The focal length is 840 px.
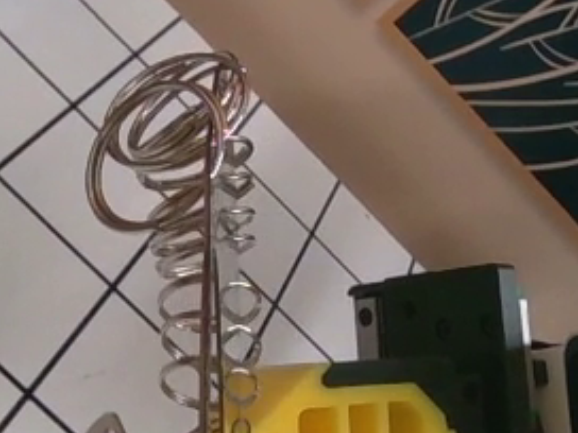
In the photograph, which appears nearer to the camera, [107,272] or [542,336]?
[107,272]

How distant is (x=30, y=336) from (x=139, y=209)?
142 mm

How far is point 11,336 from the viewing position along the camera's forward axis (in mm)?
438

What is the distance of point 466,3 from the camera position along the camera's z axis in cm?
72.4

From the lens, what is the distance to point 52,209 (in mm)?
507

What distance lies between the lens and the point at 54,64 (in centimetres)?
58.1

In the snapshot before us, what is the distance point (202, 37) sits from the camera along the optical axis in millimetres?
797

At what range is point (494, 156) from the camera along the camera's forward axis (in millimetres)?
780

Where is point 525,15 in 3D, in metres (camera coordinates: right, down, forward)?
(0.190, -0.163, 0.716)

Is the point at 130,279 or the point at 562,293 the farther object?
the point at 562,293

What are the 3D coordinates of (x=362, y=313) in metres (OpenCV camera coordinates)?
(0.024, 0.032, 0.281)

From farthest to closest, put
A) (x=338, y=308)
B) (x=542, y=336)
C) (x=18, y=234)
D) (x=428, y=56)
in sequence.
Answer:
(x=542, y=336)
(x=428, y=56)
(x=338, y=308)
(x=18, y=234)

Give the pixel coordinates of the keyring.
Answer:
[192, 228]

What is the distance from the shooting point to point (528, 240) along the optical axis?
0.81m

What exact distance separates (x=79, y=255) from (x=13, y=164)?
7.0 centimetres

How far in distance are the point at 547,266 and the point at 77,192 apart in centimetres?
47.7

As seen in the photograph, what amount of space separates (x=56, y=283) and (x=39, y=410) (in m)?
0.08

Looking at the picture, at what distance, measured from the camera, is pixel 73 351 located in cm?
46.2
